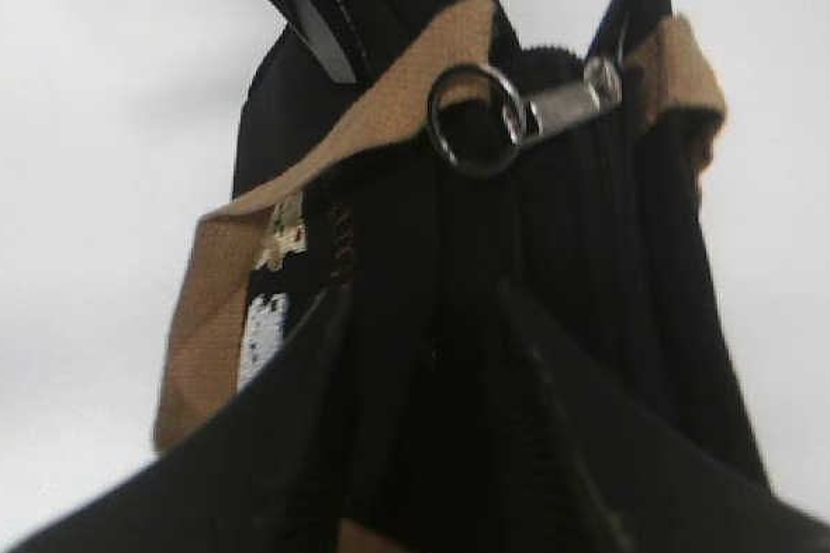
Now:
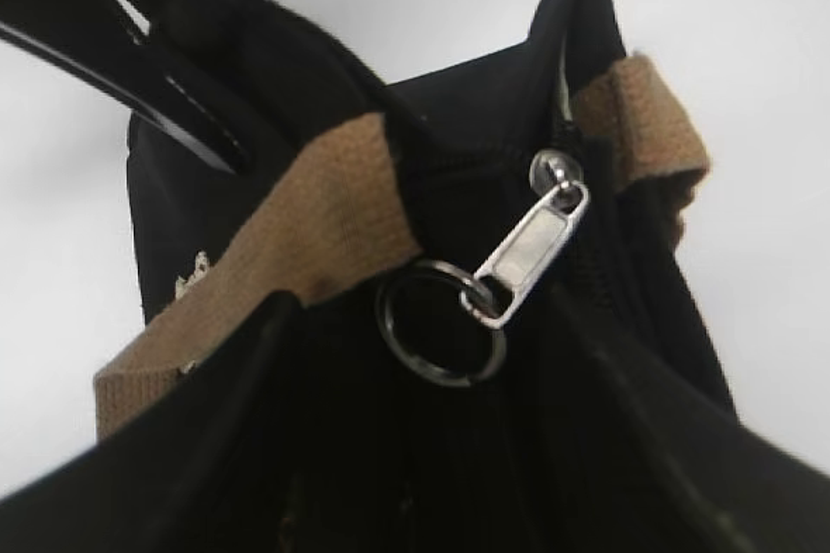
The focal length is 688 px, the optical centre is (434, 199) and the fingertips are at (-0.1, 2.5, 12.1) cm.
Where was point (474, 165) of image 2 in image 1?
[545, 55]
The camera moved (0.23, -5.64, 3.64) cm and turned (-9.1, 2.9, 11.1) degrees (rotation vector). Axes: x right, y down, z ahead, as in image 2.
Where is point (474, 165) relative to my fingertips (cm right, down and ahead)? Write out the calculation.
Same point in image 1: (545, 55)
Lens distortion: small
Corrected for the turn = (545, 55) rotated by (9.1, -2.9, -11.1) degrees = (472, -79)
Shift in y = -79 - 165 = -244 px
Pixels from centre = -79 - 199 = -278 px
Depth = (focal length × move down - pixels from centre × move ahead) / shift = (688 × (-5.64) - (-278) × 3.64) / (-244) = (-3880.32 - (-1011.92)) / (-244) = -2868.4 / (-244) = 11.8 cm
Right of the camera = (x - centre x) × depth / focal length = (474 - 434) × 11.8 / 688 = 0.7 cm
Down from the camera = (y - centre y) × depth / focal length = (165 - 199) × 11.8 / 688 = -0.6 cm
Offset = (right, down, depth) - fingertips = (0.7, -0.6, 11.8) - (-0.1, 2.5, 12.1) = (0.8, -3.1, -0.3) cm
Would the fingertips close on that exact spot? no
